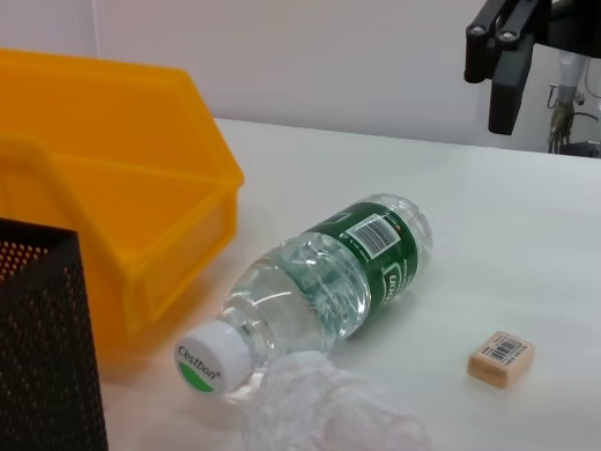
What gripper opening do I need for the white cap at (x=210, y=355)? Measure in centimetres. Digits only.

3.1

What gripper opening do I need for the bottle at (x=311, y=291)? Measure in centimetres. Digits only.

5.5

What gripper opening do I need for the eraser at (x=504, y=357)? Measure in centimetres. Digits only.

2.7

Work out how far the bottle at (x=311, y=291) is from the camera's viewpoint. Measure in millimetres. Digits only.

338

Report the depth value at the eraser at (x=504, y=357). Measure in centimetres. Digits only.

35.3

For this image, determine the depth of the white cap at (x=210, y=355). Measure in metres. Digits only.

0.297

